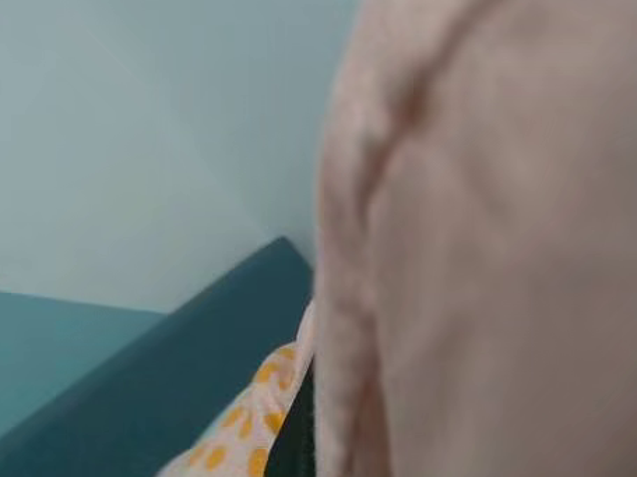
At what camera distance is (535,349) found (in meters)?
0.07

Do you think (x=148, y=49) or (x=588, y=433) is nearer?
(x=588, y=433)

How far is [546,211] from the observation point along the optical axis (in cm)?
8.0

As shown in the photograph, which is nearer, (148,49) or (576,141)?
(576,141)

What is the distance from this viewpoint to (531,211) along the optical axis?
0.264 ft

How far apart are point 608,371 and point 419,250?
0.03 meters

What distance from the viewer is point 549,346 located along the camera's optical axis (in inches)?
2.90

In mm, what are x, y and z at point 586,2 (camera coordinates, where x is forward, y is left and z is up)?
(94, -44, 39)

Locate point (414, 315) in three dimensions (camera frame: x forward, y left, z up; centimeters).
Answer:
(8.4, -1.4, -1.2)

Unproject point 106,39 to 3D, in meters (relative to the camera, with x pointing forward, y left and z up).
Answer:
(0.894, 0.328, 0.308)

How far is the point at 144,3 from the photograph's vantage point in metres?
0.85

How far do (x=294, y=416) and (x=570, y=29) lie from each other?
0.246 ft

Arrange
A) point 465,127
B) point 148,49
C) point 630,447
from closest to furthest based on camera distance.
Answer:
point 630,447 → point 465,127 → point 148,49

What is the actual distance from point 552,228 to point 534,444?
29 mm

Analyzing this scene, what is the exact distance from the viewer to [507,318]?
7.7 centimetres

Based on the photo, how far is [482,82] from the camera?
9.6cm

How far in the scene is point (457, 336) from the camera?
7.9 centimetres

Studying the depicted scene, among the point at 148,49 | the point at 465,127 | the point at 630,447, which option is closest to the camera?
the point at 630,447

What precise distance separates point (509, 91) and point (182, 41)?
0.85 meters

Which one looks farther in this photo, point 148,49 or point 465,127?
point 148,49

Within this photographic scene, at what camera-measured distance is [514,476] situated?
0.227ft
